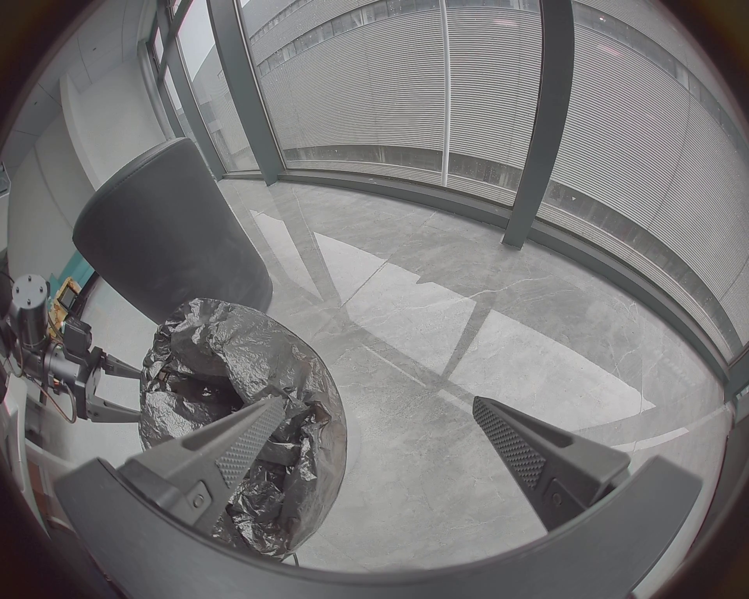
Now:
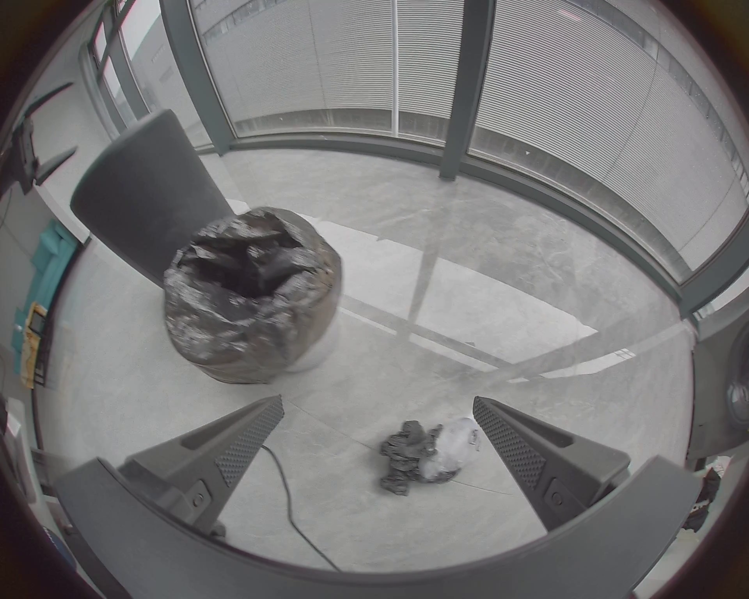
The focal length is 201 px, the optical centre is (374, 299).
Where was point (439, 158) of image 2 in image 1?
[502, 219]
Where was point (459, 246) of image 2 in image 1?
[524, 346]
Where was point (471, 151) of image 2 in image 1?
[538, 213]
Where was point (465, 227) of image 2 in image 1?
[532, 319]
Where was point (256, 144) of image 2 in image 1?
[304, 179]
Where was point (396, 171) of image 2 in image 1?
[453, 232]
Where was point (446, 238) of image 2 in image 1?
[510, 334]
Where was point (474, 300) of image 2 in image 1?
hidden
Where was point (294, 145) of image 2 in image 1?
[342, 185]
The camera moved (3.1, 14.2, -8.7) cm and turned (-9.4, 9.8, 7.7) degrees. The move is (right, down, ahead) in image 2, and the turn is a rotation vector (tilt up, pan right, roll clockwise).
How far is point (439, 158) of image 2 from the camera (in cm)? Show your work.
Match in image 1: (502, 219)
Lens distortion: too large to triangulate
Estimated depth ≈ 67.9 cm
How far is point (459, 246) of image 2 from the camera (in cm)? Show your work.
Match in image 1: (524, 346)
Lens distortion: too large to triangulate
Estimated depth ≈ 51.5 cm
